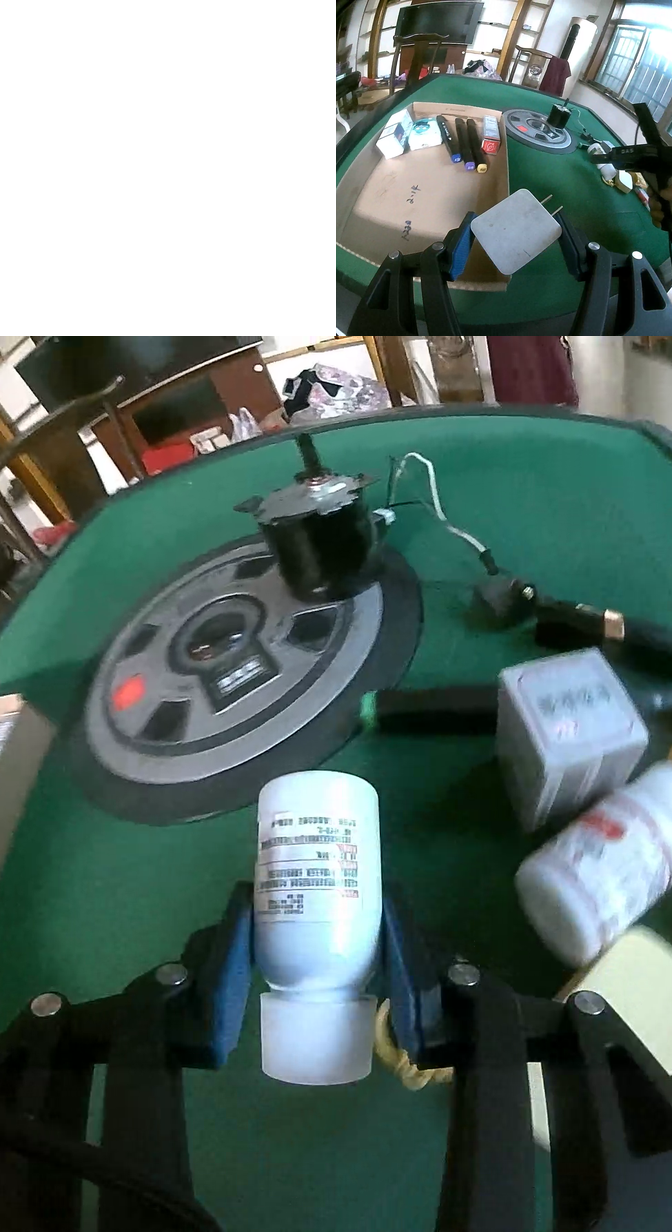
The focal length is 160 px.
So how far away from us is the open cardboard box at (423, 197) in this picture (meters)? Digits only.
0.170
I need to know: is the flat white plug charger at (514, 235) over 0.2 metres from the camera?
No.
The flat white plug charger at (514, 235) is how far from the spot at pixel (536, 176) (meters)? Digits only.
0.167
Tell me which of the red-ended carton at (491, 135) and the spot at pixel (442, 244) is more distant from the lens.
red-ended carton at (491, 135)
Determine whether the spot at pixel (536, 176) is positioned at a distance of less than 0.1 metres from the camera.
No.
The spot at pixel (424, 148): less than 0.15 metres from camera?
No.
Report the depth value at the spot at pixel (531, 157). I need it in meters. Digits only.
0.286
